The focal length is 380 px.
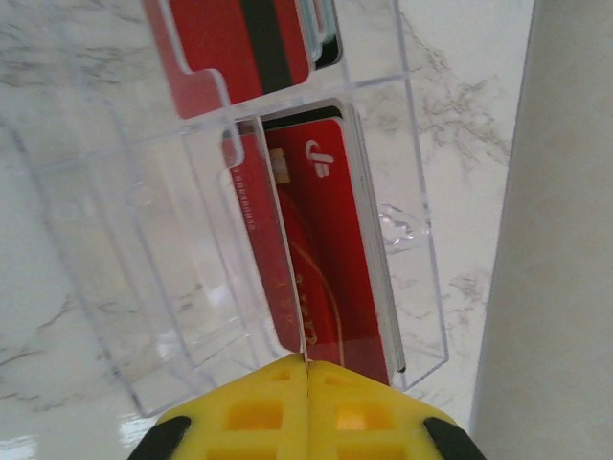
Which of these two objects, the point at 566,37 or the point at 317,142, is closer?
the point at 317,142

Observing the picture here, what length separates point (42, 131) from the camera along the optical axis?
0.459 ft

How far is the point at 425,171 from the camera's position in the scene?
0.267 meters

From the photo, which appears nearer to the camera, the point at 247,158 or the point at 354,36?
the point at 247,158

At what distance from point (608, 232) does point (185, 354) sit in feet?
1.219

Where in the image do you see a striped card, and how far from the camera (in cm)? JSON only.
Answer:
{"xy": [240, 49], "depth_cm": 9.8}

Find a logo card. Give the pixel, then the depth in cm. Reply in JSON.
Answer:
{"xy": [330, 260], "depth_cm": 11.3}

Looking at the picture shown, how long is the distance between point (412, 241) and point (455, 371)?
0.441ft

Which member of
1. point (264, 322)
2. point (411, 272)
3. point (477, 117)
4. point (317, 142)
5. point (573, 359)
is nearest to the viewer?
point (317, 142)

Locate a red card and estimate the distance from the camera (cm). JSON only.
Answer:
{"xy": [260, 241], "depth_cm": 13.1}

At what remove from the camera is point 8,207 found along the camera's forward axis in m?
0.137

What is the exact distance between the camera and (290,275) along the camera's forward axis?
12.7 cm

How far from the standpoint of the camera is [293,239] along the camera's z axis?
0.120 metres

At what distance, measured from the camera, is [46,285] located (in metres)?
0.147

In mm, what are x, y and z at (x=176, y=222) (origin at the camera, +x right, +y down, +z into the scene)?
(-59, -5, 172)

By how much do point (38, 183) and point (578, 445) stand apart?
46.3cm

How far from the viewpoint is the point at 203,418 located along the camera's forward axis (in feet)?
0.207

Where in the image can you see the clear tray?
(145, 288)

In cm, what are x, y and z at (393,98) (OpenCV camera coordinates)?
(5.5, -8.6, 24.0)

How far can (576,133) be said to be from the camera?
0.362m

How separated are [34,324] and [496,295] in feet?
1.364
